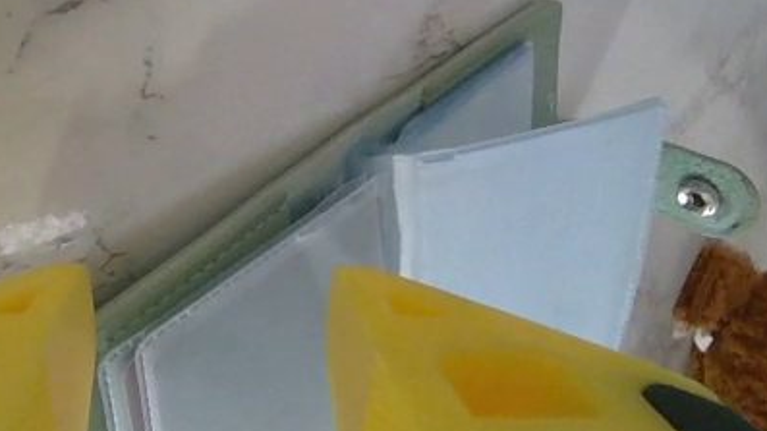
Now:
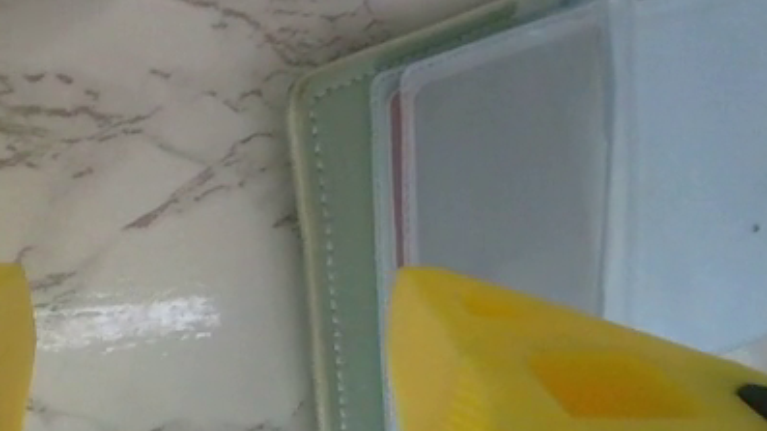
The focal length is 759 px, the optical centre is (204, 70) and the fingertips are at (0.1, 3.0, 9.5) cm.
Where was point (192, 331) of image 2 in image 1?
out of view
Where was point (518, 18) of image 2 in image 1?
[289, 208]
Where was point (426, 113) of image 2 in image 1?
[170, 376]
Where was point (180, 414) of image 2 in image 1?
out of view
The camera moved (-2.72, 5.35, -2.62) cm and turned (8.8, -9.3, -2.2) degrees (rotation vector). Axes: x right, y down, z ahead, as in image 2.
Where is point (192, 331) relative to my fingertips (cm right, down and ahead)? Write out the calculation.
Match in image 1: out of view, so can't triangulate
Depth by eye ≈ 12.5 cm
Right of the camera = (x − centre x) × depth ÷ focal length = (192 − 204) × 12.5 ÷ 759 = -0.2 cm
Down from the camera = (y − centre y) × depth ÷ focal length = (331 − 70) × 12.5 ÷ 759 = 4.3 cm
From the fingertips = (right, down, depth) − fingertips = (-0.2, 4.3, 12.5) − (0.1, 3.0, 9.5) = (-0.3, 1.3, 3.0) cm
Between the fingers? no
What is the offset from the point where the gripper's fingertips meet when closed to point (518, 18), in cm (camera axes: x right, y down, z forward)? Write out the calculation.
Match in image 1: (289, 208)
Lens distortion: small
Corrected for the turn = (289, 208) rotated by (-8.8, 9.3, 2.2) degrees = (416, 346)
Shift in y = 346 − 18 = 328 px
Pixels from centre = 346 − 70 = 276 px
Depth = (focal length × move down − pixels from centre × move ahead) ÷ shift = (759 × 5.35 − 276 × (-2.62)) ÷ 328 = (4060.65 − (-723.12)) ÷ 328 = 4783.77 ÷ 328 = 14.6 cm
Right of the camera = (x − centre x) × depth ÷ focal length = (518 − 204) × 14.6 ÷ 759 = 6.0 cm
Down from the camera = (y − centre y) × depth ÷ focal length = (18 − 70) × 14.6 ÷ 759 = -1.0 cm
From the fingertips = (right, down, depth) − fingertips = (6.0, -1.0, 14.6) − (0.1, 3.0, 9.5) = (5.9, -4.0, 5.1) cm
Between the fingers? no
